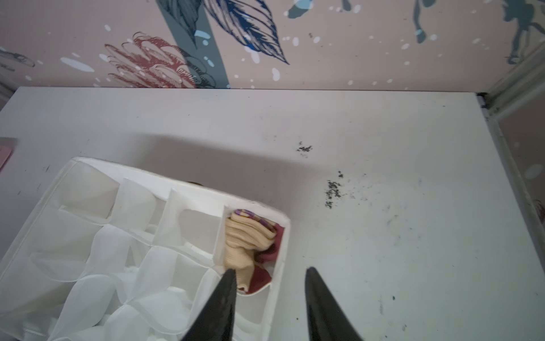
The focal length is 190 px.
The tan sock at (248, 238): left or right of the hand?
left
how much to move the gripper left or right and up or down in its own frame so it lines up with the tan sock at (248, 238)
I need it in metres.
left by 0.026 m and down by 0.096 m
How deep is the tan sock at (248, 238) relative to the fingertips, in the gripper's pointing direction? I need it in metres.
0.117 m
